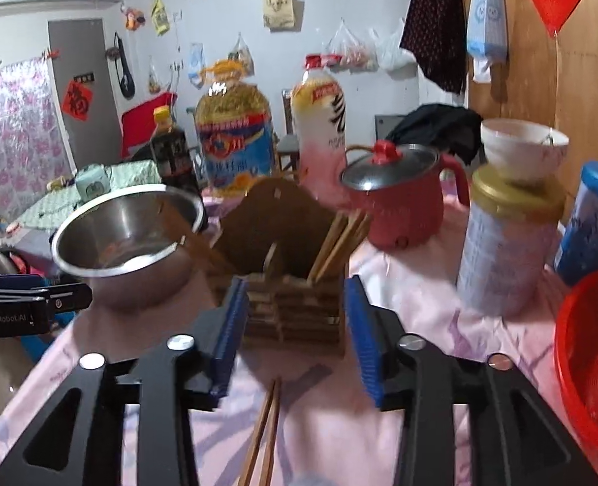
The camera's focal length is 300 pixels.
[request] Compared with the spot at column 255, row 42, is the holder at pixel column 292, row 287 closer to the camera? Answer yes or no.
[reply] Yes
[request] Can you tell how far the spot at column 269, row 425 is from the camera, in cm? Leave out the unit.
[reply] 26.9
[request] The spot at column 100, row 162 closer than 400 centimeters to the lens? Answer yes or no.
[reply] Yes
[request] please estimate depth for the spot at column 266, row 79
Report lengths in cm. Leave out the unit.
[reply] 231.6
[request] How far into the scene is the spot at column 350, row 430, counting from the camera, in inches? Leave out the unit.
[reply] 10.2
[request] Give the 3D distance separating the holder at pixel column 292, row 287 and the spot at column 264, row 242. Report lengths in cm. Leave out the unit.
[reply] 6.9
